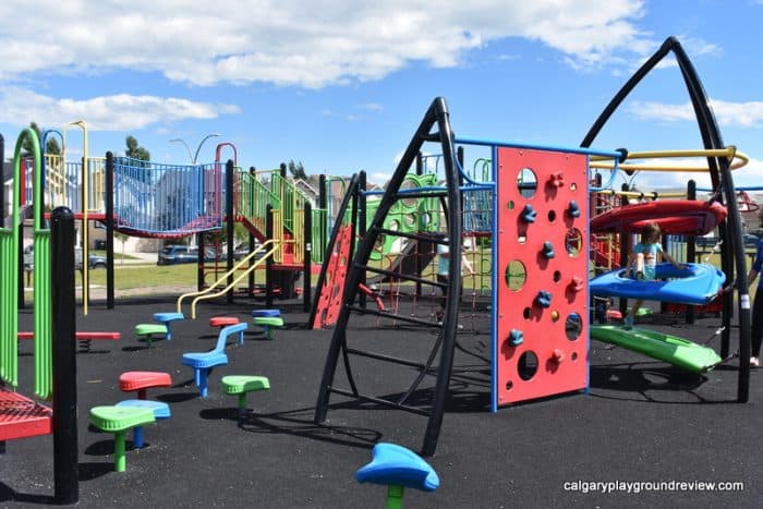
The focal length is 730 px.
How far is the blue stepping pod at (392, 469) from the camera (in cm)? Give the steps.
Opposite edges: (356, 472), (440, 483)
Physical size ~ 37.9 cm
Apparent size = sqrt((440 - 356)**2 + (483 - 472)**2) = 85 px
Depth = focal length * physical size / apparent size = 730 * 37.9 / 85 = 325.5 cm
